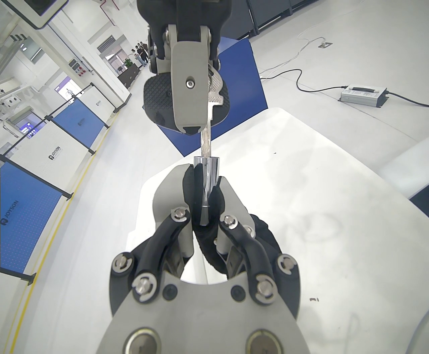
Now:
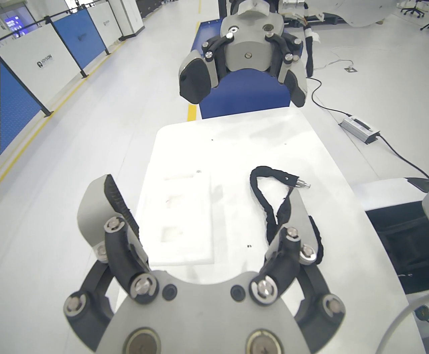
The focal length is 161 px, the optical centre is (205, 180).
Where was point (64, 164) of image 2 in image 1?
[88, 239]
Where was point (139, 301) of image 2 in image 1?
on the gripper
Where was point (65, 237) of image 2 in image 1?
[100, 317]
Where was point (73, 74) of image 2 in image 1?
[83, 154]
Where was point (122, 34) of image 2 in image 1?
[115, 107]
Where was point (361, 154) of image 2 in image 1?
[379, 120]
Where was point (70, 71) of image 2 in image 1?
[79, 153]
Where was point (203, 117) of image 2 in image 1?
[184, 155]
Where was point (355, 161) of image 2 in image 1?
[376, 130]
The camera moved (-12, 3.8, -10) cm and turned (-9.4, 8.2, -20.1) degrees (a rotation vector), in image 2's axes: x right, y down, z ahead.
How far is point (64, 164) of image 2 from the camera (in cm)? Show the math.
Match in image 1: (88, 239)
Lens distortion: too large to triangulate
Estimated depth ≈ 169.2 cm
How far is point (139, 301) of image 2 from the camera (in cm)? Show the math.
Match in image 1: it moves with the camera, so can't triangulate
Estimated depth ≈ 5.4 cm
